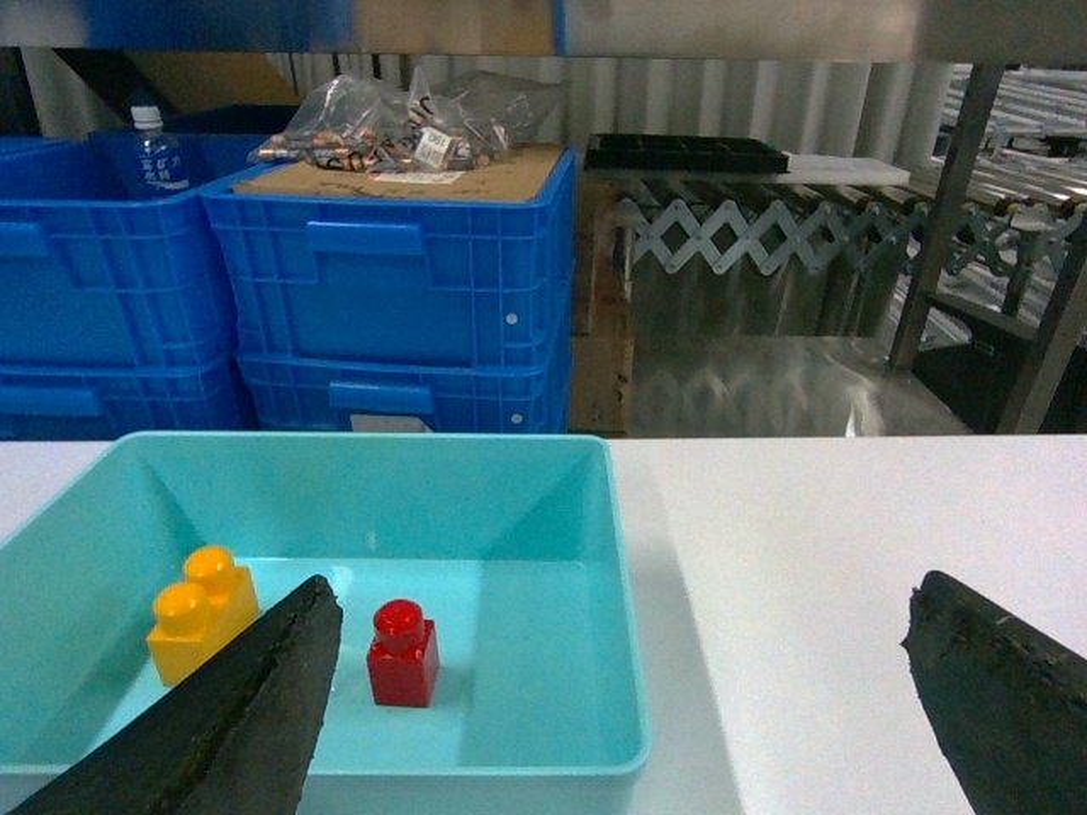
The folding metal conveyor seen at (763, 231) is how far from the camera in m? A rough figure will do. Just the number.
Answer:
1.50
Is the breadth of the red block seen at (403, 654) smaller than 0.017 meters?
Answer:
No.
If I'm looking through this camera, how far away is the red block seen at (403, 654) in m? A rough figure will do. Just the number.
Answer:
0.36
